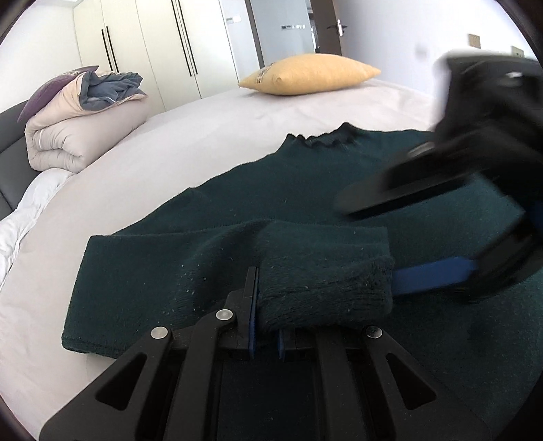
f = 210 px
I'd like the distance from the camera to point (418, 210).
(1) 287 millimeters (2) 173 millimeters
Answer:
(2)
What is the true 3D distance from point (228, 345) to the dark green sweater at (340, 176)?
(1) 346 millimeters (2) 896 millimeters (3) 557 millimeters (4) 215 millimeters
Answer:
(4)
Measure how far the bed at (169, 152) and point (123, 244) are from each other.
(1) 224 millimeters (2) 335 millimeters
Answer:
(2)
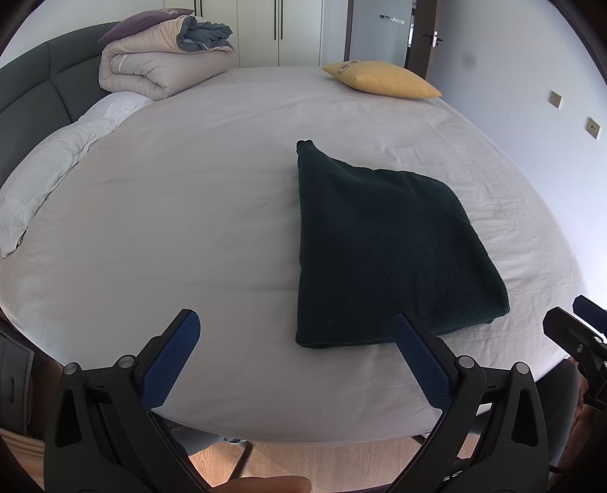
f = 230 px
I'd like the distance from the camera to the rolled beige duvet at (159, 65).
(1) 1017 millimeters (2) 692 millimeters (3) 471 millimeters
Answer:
(2)
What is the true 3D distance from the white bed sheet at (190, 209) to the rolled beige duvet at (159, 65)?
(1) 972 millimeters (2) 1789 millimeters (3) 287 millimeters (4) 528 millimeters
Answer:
(1)
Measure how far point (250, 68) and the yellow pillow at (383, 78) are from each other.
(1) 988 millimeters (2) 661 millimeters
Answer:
(1)
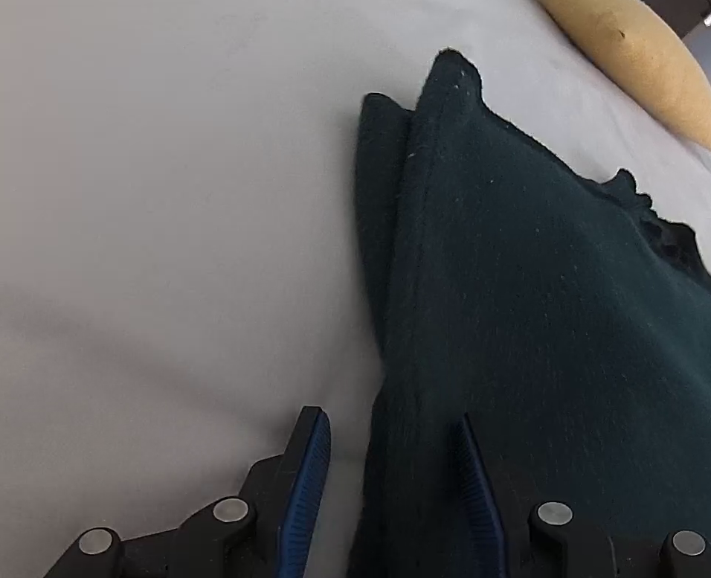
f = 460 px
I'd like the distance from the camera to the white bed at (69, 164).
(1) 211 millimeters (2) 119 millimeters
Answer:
(2)
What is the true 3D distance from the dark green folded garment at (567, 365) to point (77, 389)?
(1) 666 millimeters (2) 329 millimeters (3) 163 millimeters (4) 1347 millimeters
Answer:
(3)
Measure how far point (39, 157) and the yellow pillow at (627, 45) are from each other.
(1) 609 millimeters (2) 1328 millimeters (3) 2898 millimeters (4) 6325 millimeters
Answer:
(1)
